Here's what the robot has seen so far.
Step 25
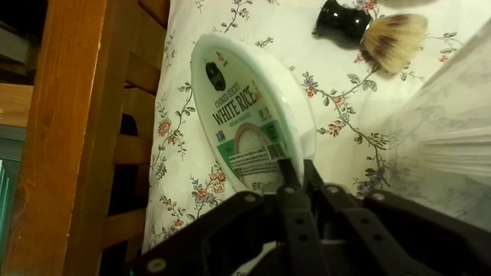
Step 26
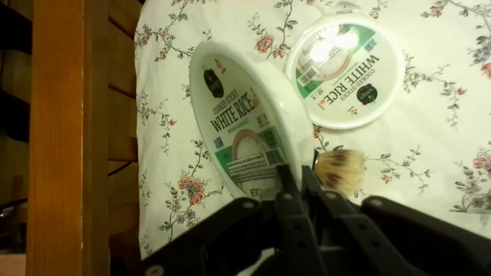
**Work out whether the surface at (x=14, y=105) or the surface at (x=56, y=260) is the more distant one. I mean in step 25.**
the surface at (x=14, y=105)

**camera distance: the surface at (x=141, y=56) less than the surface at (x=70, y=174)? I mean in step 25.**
no

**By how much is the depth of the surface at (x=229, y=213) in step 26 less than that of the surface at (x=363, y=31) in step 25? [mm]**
167 mm

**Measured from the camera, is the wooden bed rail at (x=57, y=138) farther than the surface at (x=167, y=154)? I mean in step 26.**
no

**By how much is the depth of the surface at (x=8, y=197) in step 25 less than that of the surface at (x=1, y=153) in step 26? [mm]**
978 mm

